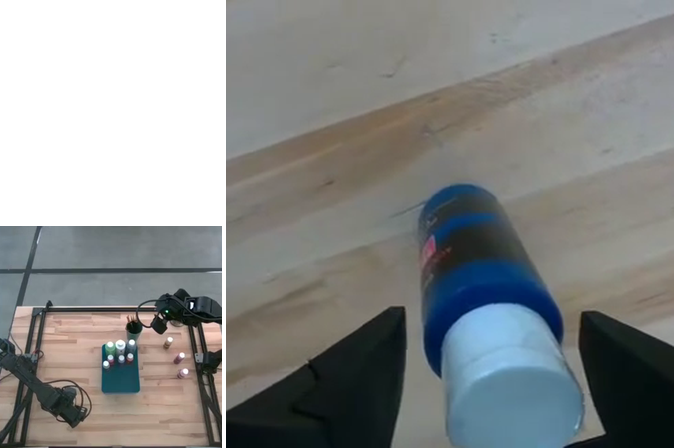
[INFO] jaws-to-blue bottle seen at column 480, row 292 translation: left: 4 millimeters, up: 12 millimeters, back: 6 millimeters
